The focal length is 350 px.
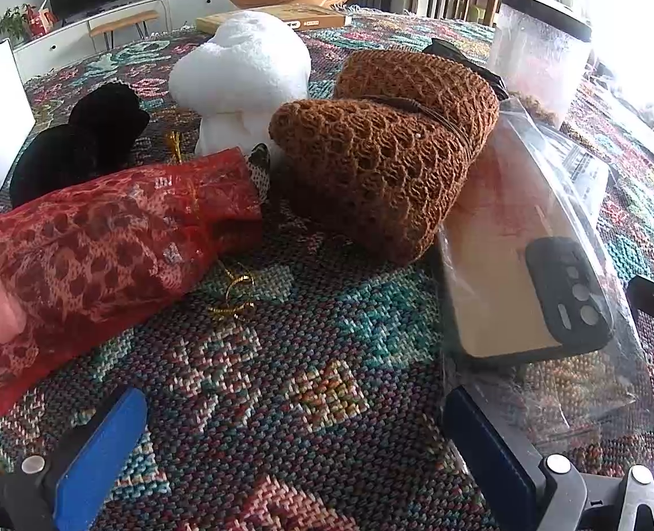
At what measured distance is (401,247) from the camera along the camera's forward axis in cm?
13.0

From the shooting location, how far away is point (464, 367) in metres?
0.119

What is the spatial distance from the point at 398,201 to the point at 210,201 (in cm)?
6.5

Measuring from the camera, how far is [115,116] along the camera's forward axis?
0.159 m

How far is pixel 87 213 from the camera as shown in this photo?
95 millimetres

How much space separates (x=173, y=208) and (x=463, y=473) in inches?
5.11

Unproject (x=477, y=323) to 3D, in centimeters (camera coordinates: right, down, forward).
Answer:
(5.6, 2.1, 12.1)

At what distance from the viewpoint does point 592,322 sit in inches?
4.34

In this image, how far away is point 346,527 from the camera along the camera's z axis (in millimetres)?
83

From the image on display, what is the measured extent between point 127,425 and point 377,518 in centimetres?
8.0

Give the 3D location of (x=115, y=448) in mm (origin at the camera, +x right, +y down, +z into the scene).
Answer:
(-58, 50, 75)

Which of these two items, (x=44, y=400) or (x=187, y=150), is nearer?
(x=44, y=400)

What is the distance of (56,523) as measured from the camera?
0.039 metres

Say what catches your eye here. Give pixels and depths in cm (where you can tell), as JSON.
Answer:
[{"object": "red mesh bag", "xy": [103, 260]}, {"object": "desk", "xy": [288, 408], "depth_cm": 10.7}]

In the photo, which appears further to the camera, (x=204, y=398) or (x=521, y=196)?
(x=521, y=196)

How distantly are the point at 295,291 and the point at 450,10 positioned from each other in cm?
249.4

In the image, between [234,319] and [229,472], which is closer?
[229,472]

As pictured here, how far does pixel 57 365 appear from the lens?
0.096m
